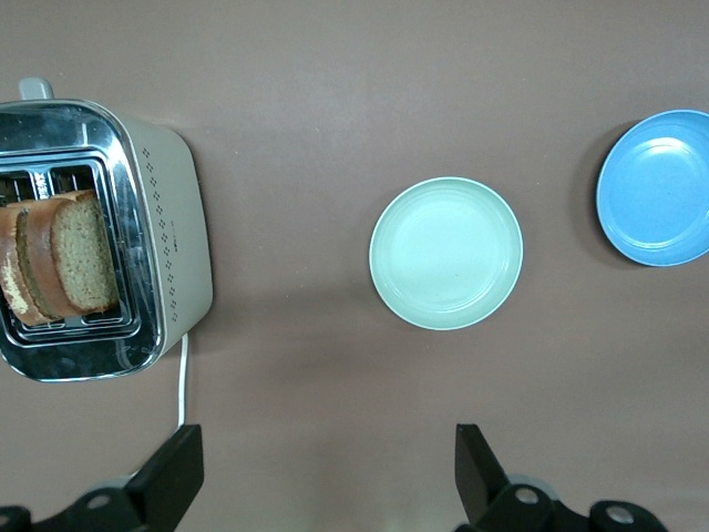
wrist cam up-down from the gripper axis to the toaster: 15.0 cm up
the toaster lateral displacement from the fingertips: 23.9 cm to the left
